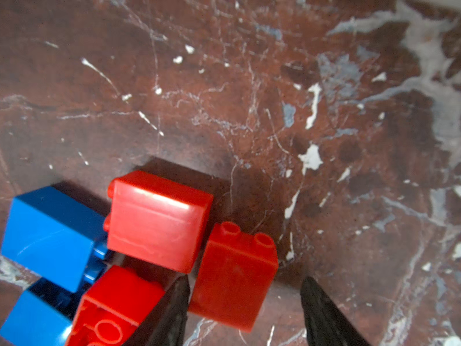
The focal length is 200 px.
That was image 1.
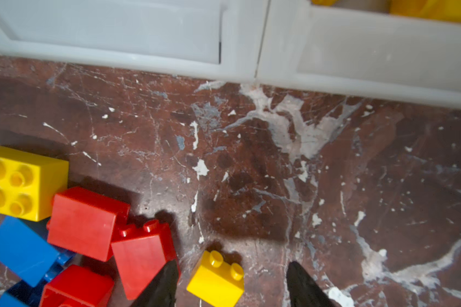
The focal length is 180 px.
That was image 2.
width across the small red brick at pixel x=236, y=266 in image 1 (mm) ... 31
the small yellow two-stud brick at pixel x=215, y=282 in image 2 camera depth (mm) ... 115
